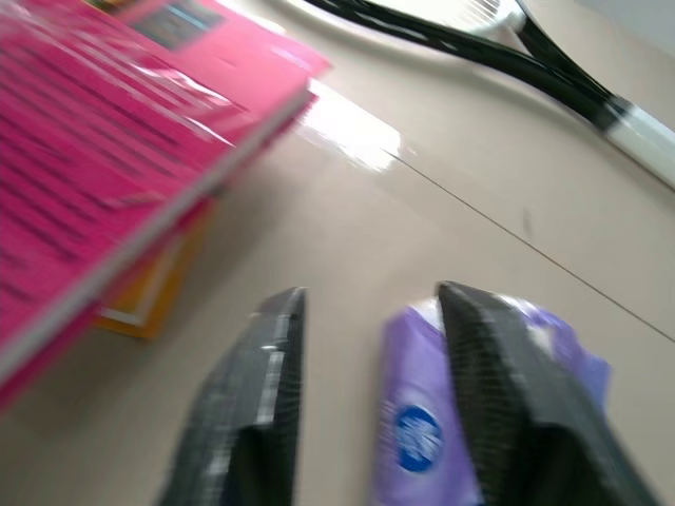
- Which one's nearer, the point at (235, 350) or the point at (534, 270)?
- Of the point at (235, 350) and the point at (534, 270), the lower depth value goes to the point at (235, 350).
- Any idea how far the point at (534, 270) is from the point at (500, 217)? (in centimeters) No need to be exact.
- The Euclidean distance from the point at (534, 270) to the point at (500, 217) measures 4 centimeters.
- Farther one, the point at (503, 385) or the point at (641, 199)?
- Seen from the camera, of the point at (503, 385) and the point at (641, 199) the further one is the point at (641, 199).
- So how far is the point at (641, 199) from the point at (398, 85)? (in centimeters) No need to be exact.
- The straight-line distance between the point at (641, 199) and the point at (398, 85) is 20 centimeters.
- What's the spatial distance between the point at (235, 350) and the point at (503, 385)? (in centimeters) No need to be exact.
- Measured point to point, the point at (235, 350) and the point at (503, 385) are 4 centimeters apart.
- From where this photo was taken, how far away is the point at (218, 384)? (in centimeters) No need to be exact.
- Looking through the camera, the point at (218, 384) is about 7 centimeters away.
- What's the camera depth reading for the point at (500, 217)? (in centimeters) No need to be exact.
- In this image, the depth of the point at (500, 217) is roughly 26 centimeters.
